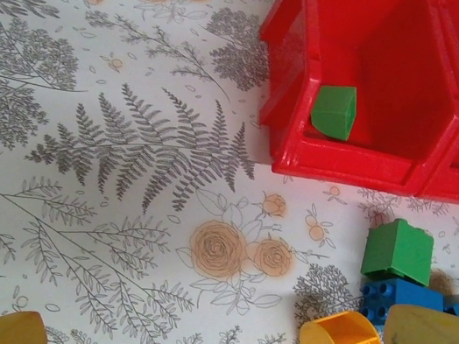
If I slice the image with a vertical cut through the gripper, which piece, left or right, would not contain the small green plastic brick at <334, 112>? Answer: left
If this image were rotated 180 degrees, which side of the blue brick at <381, 294> would the gripper be on, left or right? Answer: right
